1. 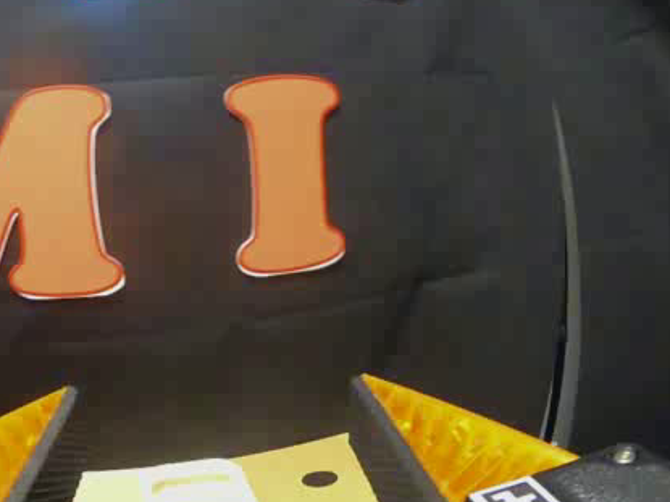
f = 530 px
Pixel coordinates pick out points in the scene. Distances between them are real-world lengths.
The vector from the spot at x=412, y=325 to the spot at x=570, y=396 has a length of 0.419 m.
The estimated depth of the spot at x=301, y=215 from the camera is 0.751 m.
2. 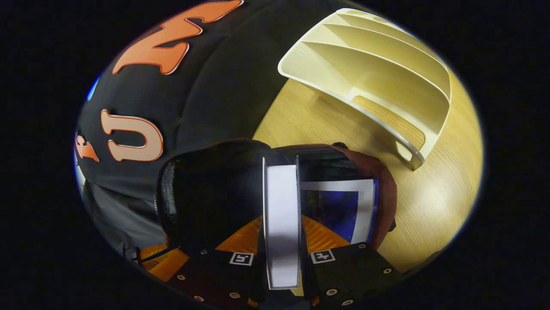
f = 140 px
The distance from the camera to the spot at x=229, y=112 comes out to 0.440 m.
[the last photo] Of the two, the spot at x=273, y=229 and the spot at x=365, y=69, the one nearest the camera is the spot at x=273, y=229.
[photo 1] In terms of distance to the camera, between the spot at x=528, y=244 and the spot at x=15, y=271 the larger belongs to the spot at x=528, y=244.
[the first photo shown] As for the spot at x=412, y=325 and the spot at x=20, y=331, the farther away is the spot at x=412, y=325.
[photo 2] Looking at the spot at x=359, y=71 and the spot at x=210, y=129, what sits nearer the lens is the spot at x=359, y=71.
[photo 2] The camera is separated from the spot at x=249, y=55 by 0.299 m.
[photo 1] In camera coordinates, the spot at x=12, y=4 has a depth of 0.521 m.
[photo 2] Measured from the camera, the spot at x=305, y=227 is 0.106 m away.
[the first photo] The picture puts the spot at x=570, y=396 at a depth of 0.962 m.
